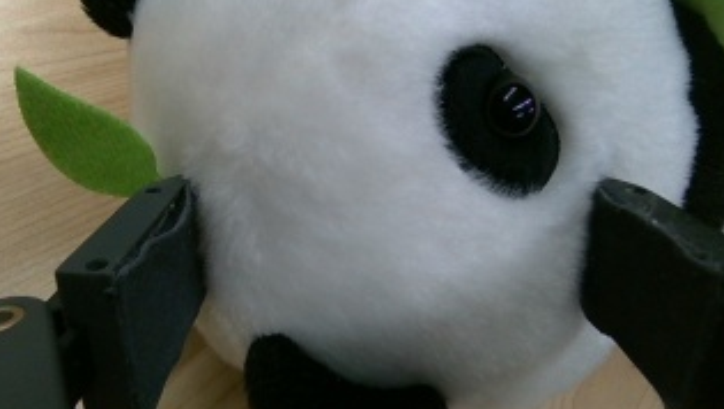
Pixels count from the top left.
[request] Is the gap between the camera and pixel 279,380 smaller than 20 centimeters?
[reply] yes
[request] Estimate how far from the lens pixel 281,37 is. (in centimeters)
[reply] Its depth is about 9.5 centimeters.
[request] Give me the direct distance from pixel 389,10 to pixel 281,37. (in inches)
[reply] Roughly 0.8 inches in a straight line.
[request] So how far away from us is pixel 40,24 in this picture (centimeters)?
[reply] Close to 16.4 centimeters.
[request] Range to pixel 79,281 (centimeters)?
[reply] The depth is 6.2 centimeters.
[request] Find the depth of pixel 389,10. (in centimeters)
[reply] 9.2 centimeters.
